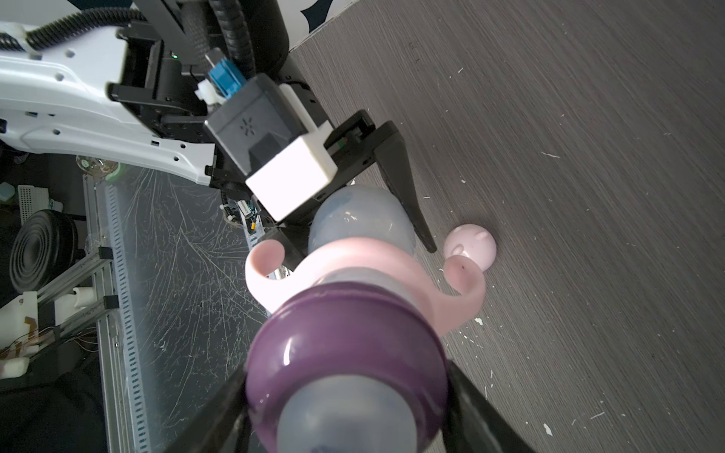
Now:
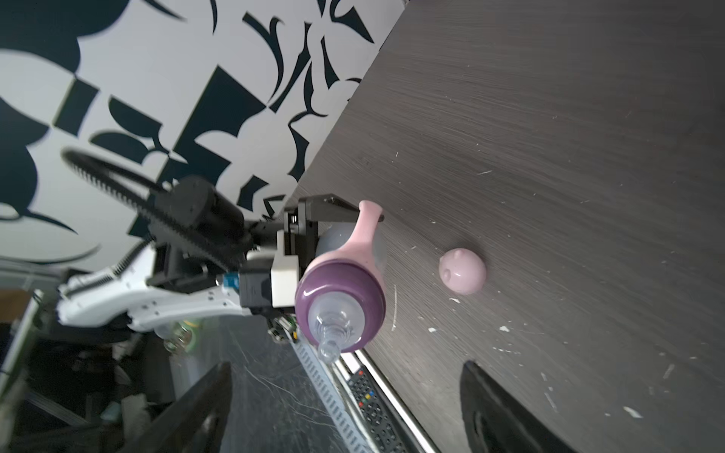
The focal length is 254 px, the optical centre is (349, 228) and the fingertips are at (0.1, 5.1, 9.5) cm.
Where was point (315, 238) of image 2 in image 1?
[366, 159]
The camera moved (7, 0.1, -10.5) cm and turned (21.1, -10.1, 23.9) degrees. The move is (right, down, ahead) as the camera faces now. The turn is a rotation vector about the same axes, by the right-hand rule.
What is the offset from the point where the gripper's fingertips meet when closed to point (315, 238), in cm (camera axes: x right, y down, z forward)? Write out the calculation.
Same point in image 1: (366, 159)
Lens distortion: small
Corrected for the turn = (366, 159) rotated by (-21.1, 10.1, -23.9) degrees = (400, 241)
Shift in x = 400 - 315 = 85 px
Pixels from centre = 400 - 349 = 51 px
Depth = (focal length * move right - pixels from centre * move ahead) / shift = (254 * 7 - 51 * (-10.5)) / 85 = (1778 - (-535.5)) / 85 = 2313.5 / 85 = 27.2 cm
Right of the camera ~ -3.6 cm
Down from the camera ~ 0.9 cm
From the fingertips = (right, down, depth) - fingertips = (-3.6, 0.9, 27.2) - (0.1, 5.1, 9.5) = (-3.7, -4.2, 17.7) cm
Would closing now pinch that exact spot? no
